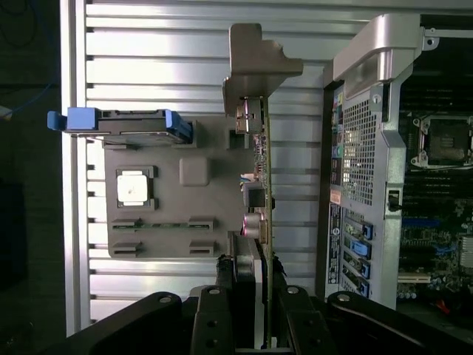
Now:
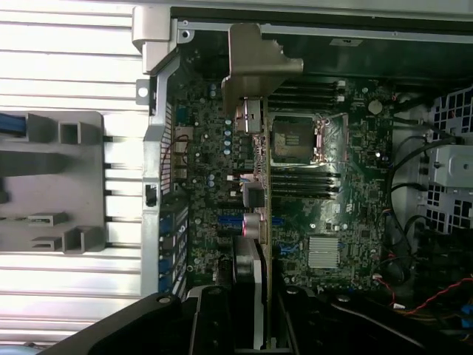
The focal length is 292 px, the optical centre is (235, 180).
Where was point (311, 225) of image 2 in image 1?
[463, 225]
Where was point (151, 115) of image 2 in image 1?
[383, 121]
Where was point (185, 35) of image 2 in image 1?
[429, 42]
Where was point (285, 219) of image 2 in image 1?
[438, 220]
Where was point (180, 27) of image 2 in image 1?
[427, 35]
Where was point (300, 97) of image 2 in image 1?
[455, 100]
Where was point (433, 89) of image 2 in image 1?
out of view
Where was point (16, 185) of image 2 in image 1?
[167, 191]
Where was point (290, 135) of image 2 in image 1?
[444, 138]
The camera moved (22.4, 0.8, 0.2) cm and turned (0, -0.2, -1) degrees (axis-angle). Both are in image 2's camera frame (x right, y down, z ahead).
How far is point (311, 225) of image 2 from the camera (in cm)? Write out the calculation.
In image 1: (463, 225)
Lens distortion: small
Without the rotation = (463, 225) rotated by (0, 0.2, 1) degrees = (464, 229)
Shift in x = 464 - 311 = 153 px
Pixels from centre = 464 - 235 = 229 px
Depth = (focal length * move right - pixels from centre * move ahead) / shift = (292 * 22.4 - 229 * 0.2) / 153 = (6540.8 - 45.8) / 153 = 6495 / 153 = 42.5 cm
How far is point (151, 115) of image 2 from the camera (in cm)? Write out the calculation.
In image 1: (383, 121)
Lens distortion: small
Without the rotation = (383, 121) rotated by (0, 0.2, 1) degrees = (385, 124)
Shift in x = 385 - 151 = 234 px
Pixels from centre = 385 - 235 = 150 px
Depth = (focal length * move right - pixels from centre * move ahead) / shift = (292 * 22.4 - 150 * 0.2) / 234 = (6540.8 - 30) / 234 = 6510.8 / 234 = 27.8 cm
